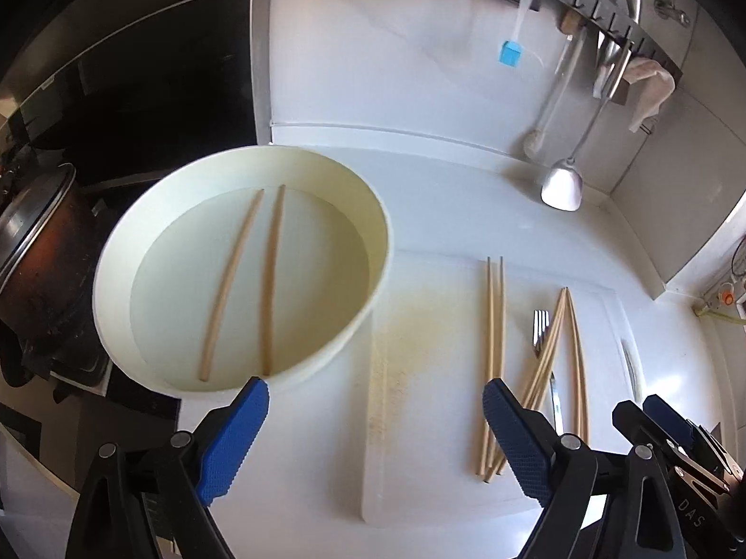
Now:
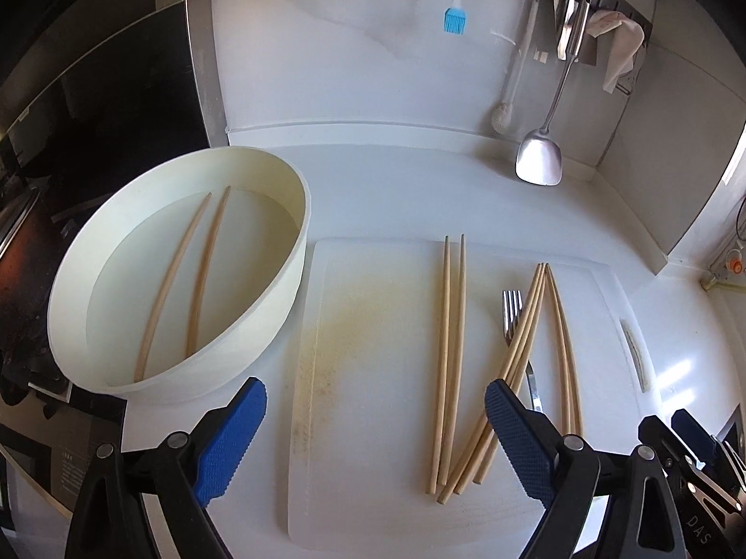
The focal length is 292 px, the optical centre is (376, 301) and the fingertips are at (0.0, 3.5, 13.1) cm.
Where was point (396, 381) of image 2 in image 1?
[453, 383]
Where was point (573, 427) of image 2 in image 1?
[582, 428]
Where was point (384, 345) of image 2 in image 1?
[443, 352]
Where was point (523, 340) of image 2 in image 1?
[548, 354]
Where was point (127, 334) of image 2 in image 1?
[184, 330]
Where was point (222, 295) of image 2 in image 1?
[294, 298]
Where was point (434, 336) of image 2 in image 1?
[482, 346]
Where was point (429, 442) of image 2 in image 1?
[479, 434]
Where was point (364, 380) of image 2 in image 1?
[428, 381]
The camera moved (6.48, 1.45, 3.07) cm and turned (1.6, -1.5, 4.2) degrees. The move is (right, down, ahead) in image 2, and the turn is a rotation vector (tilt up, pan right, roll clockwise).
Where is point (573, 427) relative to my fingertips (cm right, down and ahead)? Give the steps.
Same point in image 1: (582, 428)
Lens distortion: too large to triangulate
Depth ≈ 18.8 cm
Right of the camera ≈ 16.7 cm
Down from the camera ≈ 10.7 cm
From the fingertips = (right, down, depth) - fingertips = (16.7, 10.7, 18.8) - (0.0, 3.5, 13.1) = (16.7, 7.2, 5.7) cm
Between the fingers? no
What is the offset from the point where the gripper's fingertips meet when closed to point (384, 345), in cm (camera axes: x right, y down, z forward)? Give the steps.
Same point in image 1: (443, 352)
Lens distortion: small
With the camera's turn undone = (443, 352) rotated by (-1.6, 1.5, -4.2) degrees = (455, 355)
Parallax in x = 455 - 384 = 71 px
Pixels from centre = 455 - 376 = 79 px
Depth = (focal length · move right - pixels from centre · move ahead) / parallax = (292 · 6.48 - 79 · 3.07) / 71 = (1892.16 - 242.53) / 71 = 1649.63 / 71 = 23.2 cm
Right of the camera = (x - centre x) · depth / focal length = (384 - 376) · 23.2 / 292 = 0.6 cm
Down from the camera = (y - centre y) · depth / focal length = (345 - 301) · 23.2 / 292 = 3.5 cm
From the fingertips = (right, down, depth) - fingertips = (0.6, 3.5, 23.2) - (0.0, 3.5, 13.1) = (0.6, 0.0, 10.1) cm
Between the fingers? no
